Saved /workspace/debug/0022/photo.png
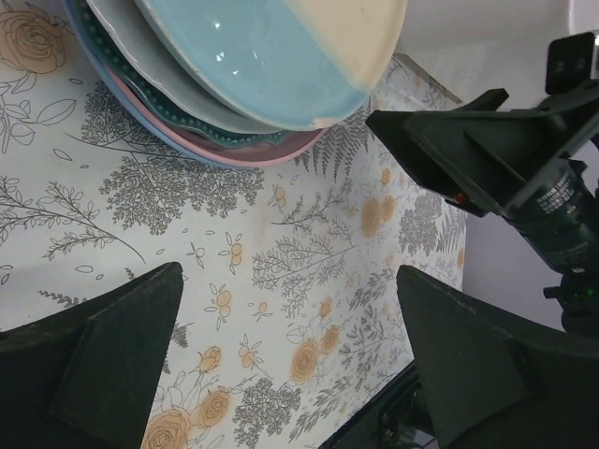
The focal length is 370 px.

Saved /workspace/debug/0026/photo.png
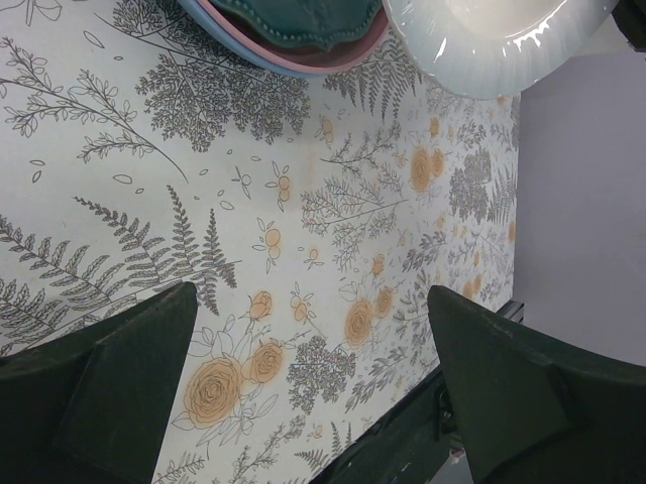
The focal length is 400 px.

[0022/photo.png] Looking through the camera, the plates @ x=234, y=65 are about 16 cm away.
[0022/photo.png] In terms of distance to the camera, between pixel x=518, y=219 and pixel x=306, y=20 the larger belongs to pixel x=518, y=219.
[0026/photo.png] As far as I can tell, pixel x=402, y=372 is 41 cm from the camera.
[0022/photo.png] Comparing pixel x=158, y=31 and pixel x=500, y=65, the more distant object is pixel x=500, y=65.
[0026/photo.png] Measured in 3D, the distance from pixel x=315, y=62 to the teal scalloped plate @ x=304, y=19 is 2 cm.
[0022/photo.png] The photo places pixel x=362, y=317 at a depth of 43 cm.
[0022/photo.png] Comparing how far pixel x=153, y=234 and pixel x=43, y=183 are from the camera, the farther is pixel x=153, y=234.
